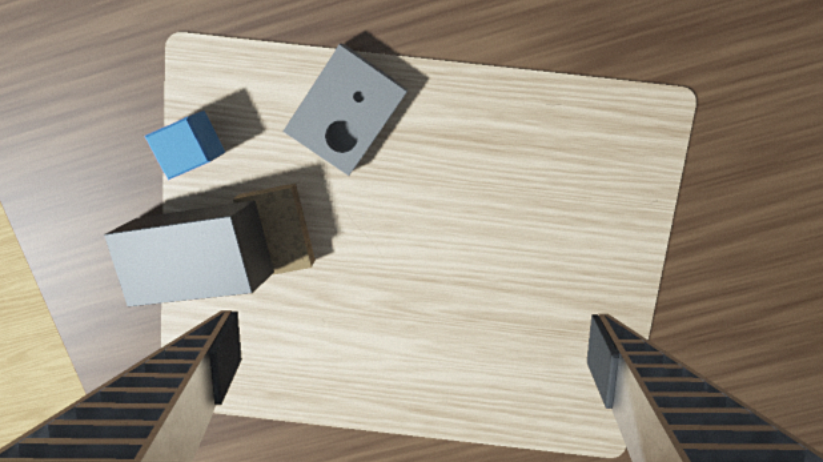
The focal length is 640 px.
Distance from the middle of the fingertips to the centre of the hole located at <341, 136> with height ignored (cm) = 5.5
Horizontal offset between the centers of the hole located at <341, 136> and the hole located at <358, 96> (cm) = 2.5
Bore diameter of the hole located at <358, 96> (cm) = 0.7
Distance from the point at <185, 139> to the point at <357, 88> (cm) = 10.0
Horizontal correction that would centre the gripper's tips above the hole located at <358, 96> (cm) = 6.0
